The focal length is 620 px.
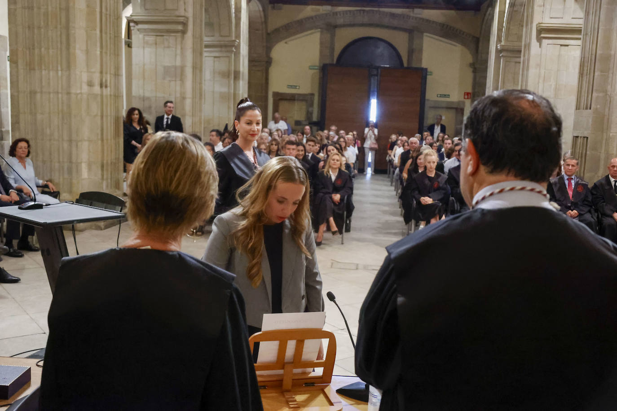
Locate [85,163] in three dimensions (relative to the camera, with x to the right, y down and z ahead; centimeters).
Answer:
(-309, -58, 858)

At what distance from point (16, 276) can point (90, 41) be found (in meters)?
3.63

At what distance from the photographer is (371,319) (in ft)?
4.53

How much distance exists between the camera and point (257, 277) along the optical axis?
2656 millimetres

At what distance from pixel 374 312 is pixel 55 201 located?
12.6 ft

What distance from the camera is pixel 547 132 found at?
1328 millimetres

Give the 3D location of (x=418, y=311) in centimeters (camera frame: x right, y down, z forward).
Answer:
(23, 22, 130)

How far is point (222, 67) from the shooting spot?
52.2 ft

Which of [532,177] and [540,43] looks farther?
[540,43]

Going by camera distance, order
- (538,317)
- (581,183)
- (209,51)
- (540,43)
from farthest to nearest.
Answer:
(209,51), (540,43), (581,183), (538,317)

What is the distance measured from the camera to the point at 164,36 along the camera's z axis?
11656 millimetres

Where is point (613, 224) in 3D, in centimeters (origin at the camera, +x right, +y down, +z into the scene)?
(380, 23, 771)

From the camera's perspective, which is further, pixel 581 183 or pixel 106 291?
pixel 581 183

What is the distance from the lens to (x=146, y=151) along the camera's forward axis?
4.64 feet

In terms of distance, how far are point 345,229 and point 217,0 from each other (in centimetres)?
820

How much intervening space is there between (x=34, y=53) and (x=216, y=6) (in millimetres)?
7772

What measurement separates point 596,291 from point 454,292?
297 millimetres

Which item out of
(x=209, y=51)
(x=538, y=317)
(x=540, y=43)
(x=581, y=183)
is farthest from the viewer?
(x=209, y=51)

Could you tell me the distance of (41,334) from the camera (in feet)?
15.6

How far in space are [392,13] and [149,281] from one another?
23004 millimetres

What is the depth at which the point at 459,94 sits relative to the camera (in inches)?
917

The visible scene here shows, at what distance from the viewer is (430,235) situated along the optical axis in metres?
1.32
